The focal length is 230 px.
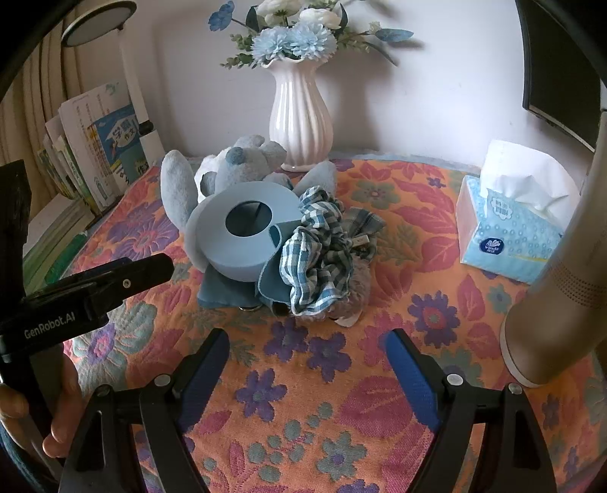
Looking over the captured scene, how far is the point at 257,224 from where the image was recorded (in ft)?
0.48

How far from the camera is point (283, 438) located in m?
0.10

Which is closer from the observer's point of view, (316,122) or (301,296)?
(301,296)

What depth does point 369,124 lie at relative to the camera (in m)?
0.35

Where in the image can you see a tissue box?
(508,235)

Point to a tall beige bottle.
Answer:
[561,288]

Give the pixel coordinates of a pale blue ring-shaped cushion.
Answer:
(242, 235)

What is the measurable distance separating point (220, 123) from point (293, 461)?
53.8 centimetres

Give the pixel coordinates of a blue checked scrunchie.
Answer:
[318,254]

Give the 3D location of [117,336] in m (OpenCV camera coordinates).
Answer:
(-0.169, 0.061, 0.153)

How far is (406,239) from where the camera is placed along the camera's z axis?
200mm

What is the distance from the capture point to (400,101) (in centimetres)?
30.0

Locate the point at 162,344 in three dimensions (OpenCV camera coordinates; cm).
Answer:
(-11.0, 5.8, 14.9)

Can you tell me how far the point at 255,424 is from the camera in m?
0.11

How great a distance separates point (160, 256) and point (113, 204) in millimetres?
465

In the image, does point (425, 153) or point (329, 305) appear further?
point (425, 153)

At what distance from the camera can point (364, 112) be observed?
33.3 cm

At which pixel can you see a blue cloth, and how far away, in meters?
(220,294), 0.161 meters

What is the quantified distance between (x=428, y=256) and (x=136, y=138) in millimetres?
642

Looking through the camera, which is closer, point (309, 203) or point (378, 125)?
point (309, 203)

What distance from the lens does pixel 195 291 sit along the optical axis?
18.3 cm

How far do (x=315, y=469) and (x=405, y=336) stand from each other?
0.09 metres
